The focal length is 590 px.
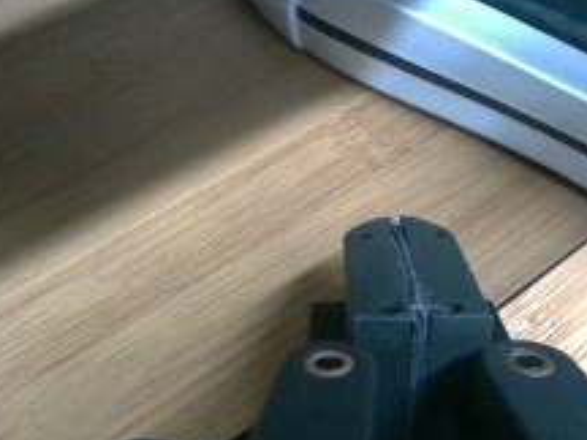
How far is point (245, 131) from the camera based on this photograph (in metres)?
0.143

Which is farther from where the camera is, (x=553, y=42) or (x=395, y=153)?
(x=395, y=153)

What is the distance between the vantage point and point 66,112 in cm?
15.3

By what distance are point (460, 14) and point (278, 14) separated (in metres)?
0.055

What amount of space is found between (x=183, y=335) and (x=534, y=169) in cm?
8.3

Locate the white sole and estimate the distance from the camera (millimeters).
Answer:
(580,101), 109 millimeters

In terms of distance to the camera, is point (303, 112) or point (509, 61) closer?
point (509, 61)

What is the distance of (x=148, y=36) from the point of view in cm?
16.7

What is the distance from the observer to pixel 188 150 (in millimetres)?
141

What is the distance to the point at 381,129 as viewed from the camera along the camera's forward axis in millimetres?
140

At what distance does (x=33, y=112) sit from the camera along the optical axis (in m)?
0.154

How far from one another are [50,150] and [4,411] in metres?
0.063

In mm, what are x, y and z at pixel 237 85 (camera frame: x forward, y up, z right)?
(153, 34, -14)

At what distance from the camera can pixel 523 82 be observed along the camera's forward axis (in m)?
0.116

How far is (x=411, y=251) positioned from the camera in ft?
0.295

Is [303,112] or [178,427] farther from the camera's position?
[303,112]

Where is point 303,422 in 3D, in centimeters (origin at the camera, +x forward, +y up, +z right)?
(6.1, -2.1, 0.1)
